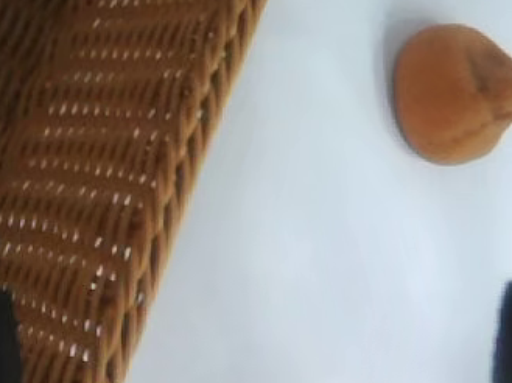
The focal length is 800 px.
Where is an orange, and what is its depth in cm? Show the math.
Position in the image: (459, 94)
Edge pixels: (410, 36), (497, 143)
Apparent size = √((497 − 410)² + (143 − 36)²) = 138 px
True size ≈ 8.1 cm
Depth = focal length × true size ÷ apparent size = 800 × 8.1 ÷ 138 = 47.0 cm
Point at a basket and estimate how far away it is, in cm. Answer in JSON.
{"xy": [150, 154], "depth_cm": 24.4}
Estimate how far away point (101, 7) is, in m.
0.297
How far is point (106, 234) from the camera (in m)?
0.242
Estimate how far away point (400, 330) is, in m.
0.482
